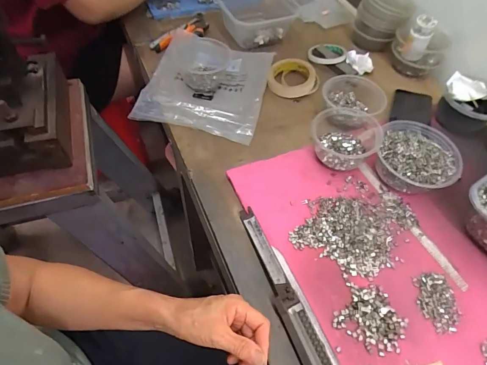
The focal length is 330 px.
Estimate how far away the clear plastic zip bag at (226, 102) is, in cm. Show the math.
Edge pixels: (142, 89), (259, 115)
Real size: about 24.9 cm
Apparent size = sqrt((259 - 142)^2 + (115 - 89)^2) = 120 px
Distance = focal length * real size / apparent size = 330 * 24.9 / 120 = 68.5 cm
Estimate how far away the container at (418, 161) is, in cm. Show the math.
Edge pixels: (375, 160), (462, 160)
Real size: about 14.6 cm
Apparent size = 462 - 375 = 87 px
Distance = focal length * real size / apparent size = 330 * 14.6 / 87 = 55.4 cm
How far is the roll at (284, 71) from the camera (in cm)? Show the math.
Edge pixels: (267, 80), (318, 80)
Real size: about 10.9 cm
Apparent size = 318 - 267 = 51 px
Distance = focal length * real size / apparent size = 330 * 10.9 / 51 = 70.5 cm
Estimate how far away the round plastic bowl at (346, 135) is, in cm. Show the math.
Edge pixels: (312, 138), (383, 138)
Real size: about 12.6 cm
Apparent size = 383 - 312 = 71 px
Distance = focal length * real size / apparent size = 330 * 12.6 / 71 = 58.6 cm
